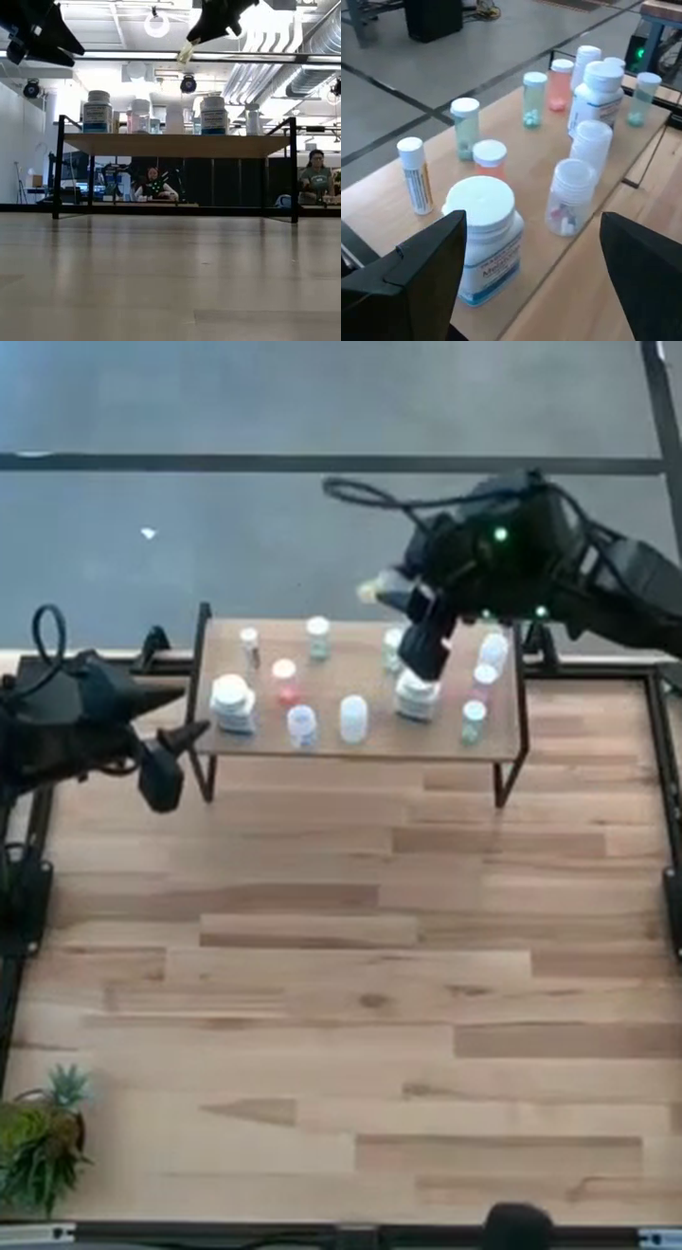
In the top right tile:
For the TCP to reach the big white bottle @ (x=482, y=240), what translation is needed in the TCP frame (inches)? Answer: Left by 1.0 inches, down by 1.5 inches and forward by 2.0 inches
